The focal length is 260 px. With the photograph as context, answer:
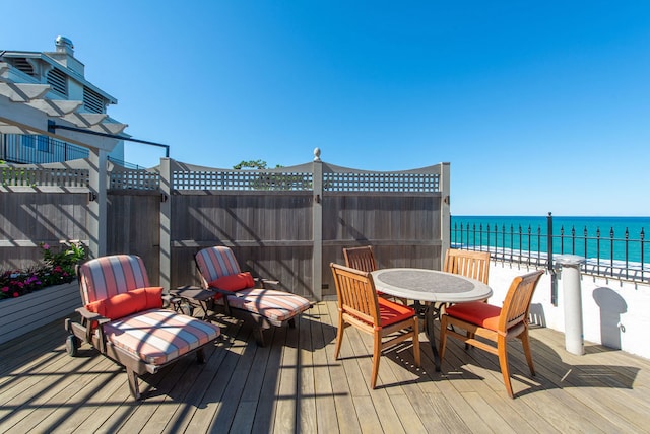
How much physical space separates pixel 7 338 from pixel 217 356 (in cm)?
250

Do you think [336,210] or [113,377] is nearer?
[113,377]

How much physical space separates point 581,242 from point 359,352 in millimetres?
25301

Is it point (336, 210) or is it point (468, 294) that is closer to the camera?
point (468, 294)

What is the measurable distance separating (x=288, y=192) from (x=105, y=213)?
2.84m

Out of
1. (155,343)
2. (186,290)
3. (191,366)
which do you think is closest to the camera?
(155,343)

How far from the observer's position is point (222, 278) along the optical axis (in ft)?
11.4

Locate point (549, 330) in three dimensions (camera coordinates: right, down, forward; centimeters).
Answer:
(286, 144, 325)

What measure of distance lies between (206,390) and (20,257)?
417 centimetres

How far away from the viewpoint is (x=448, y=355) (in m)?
2.67

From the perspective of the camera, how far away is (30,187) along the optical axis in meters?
3.87

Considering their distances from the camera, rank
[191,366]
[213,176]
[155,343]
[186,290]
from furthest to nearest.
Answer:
[213,176]
[186,290]
[191,366]
[155,343]

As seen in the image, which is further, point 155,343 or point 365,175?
point 365,175

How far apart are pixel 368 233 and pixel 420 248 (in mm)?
974

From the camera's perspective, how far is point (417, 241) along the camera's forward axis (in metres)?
4.45

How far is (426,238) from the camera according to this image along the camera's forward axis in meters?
4.48

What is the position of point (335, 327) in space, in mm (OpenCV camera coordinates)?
(140, 1445, 3354)

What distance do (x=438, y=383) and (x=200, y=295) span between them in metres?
2.61

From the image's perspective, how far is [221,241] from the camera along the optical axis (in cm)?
418

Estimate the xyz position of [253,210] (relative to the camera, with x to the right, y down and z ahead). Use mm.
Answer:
(-1191, -110, 4254)

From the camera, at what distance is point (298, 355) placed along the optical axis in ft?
8.67

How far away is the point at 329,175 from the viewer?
438 cm

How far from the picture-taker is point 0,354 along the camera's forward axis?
2.60m
